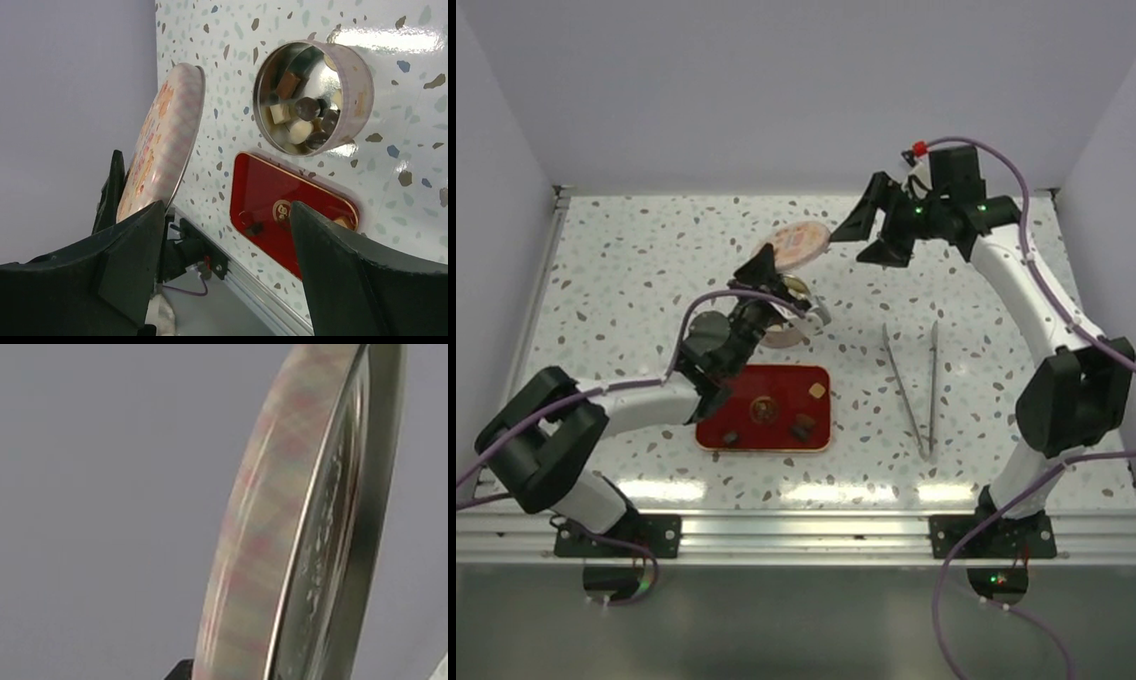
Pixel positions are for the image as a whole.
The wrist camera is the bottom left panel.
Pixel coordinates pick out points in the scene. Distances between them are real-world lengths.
Question: So how far is the point at 105,668 from the point at 447,406?
Answer: I get 372 mm.

Question: Let me check the distance from the point at 124,660 to the point at 208,655.
Answer: That's roughly 483 mm.

Question: What distance is the point at 105,668 from the camera at?
Answer: Around 558 mm.

